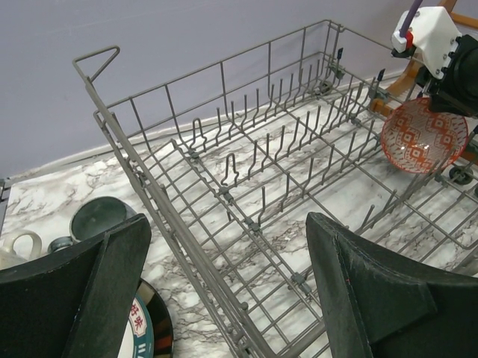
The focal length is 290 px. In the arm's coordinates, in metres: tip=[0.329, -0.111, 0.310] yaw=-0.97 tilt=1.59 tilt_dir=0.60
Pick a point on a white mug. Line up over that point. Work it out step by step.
White mug: pixel (9, 257)
Spot straight below the gripper: (249, 349)
Error right in the image ~ -0.316 m
Error up in the image ~ 0.099 m
Image right, in the arm's axes = (cos(yaw), sin(yaw)) = (cos(-0.97), sin(-0.97)) = (0.565, -0.825)
Image up, in the arm's axes = (-sin(yaw), cos(yaw)) = (0.825, 0.565)
Move = error right * image right + error up * image up = -0.316 * (0.565, -0.825) + 0.099 * (0.825, 0.565) = (-0.097, 0.317) m
New position = tip + move = (0.329, -0.111) + (-0.097, 0.317) = (0.232, 0.206) m
Distance to move = sqrt((-0.097)**2 + 0.317**2) = 0.332 m
Lined up before moving (within 0.02 m)? 0.332 >= 0.02, so no
